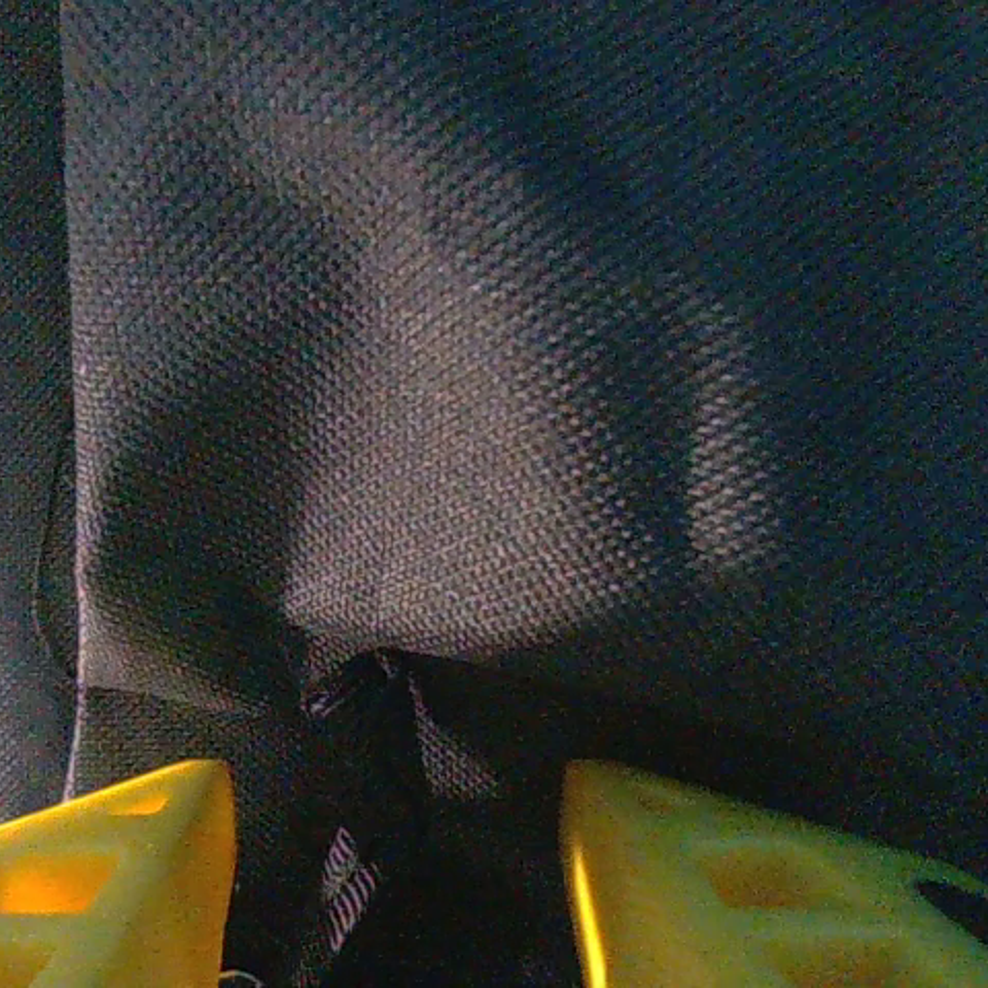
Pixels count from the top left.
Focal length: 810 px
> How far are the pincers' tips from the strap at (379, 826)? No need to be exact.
About 2 cm.
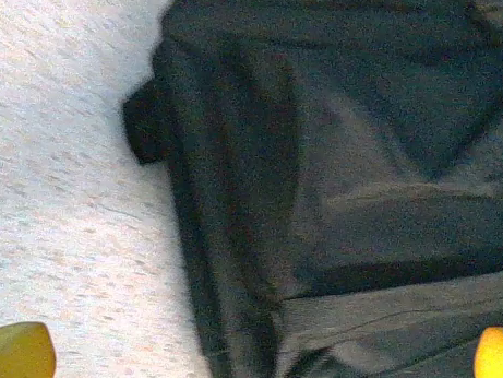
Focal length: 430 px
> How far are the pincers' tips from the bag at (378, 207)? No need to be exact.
About 14 cm.
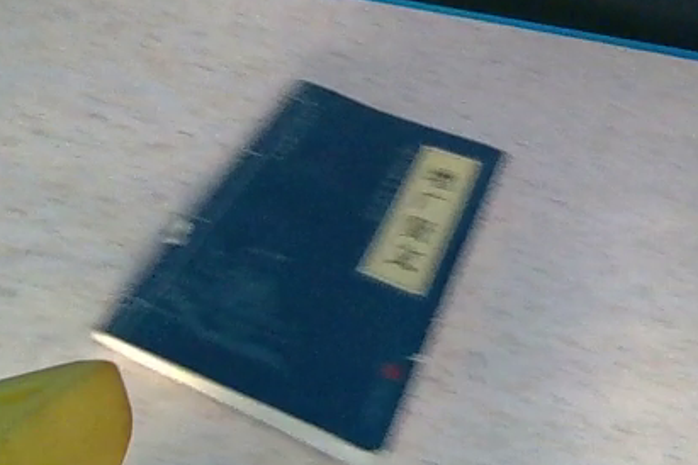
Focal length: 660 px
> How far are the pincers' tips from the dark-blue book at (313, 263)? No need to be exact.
About 23 cm.
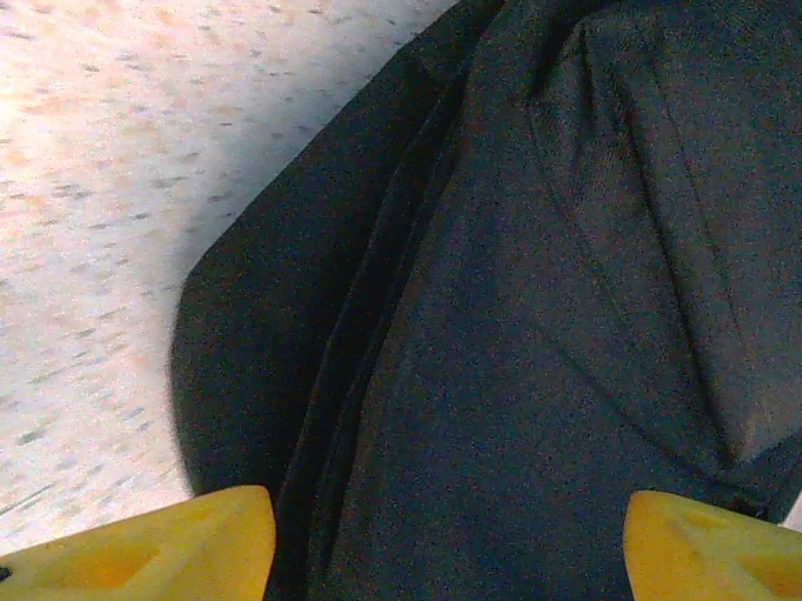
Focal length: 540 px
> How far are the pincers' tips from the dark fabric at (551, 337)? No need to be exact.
About 12 cm.
